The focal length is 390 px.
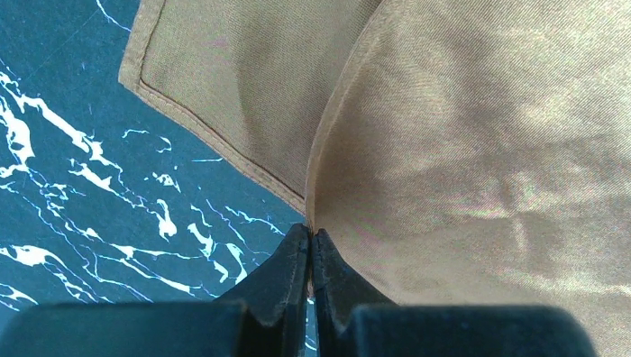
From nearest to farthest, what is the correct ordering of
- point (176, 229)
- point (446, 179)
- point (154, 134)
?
point (446, 179) < point (154, 134) < point (176, 229)

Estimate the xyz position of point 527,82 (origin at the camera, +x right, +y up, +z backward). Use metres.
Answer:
(0.064, 0.029, -0.118)

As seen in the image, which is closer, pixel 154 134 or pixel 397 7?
pixel 397 7

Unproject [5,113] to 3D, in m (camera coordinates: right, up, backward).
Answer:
(-0.139, 0.029, -0.173)

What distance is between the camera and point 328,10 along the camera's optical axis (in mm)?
121

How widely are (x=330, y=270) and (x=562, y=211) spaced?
93mm

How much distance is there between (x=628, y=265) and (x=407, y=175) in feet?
0.283

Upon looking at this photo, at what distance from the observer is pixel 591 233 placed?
0.137 m

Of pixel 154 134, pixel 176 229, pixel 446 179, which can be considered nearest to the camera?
pixel 446 179

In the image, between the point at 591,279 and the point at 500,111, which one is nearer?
the point at 500,111

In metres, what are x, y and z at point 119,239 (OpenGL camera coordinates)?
(-0.100, -0.031, -0.197)

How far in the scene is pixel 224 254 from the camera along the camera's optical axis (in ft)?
0.606

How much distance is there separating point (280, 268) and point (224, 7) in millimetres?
87

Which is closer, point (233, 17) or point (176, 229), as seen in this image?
point (233, 17)

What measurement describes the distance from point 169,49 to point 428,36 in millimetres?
89

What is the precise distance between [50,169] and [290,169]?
0.120 m

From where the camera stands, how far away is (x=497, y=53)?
0.116 metres

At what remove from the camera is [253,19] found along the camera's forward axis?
0.128 metres

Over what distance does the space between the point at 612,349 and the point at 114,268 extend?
23.6cm

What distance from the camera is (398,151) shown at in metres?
0.139

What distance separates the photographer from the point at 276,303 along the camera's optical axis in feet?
0.248

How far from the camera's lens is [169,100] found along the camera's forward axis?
0.488ft

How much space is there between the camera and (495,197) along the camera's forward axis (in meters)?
0.138
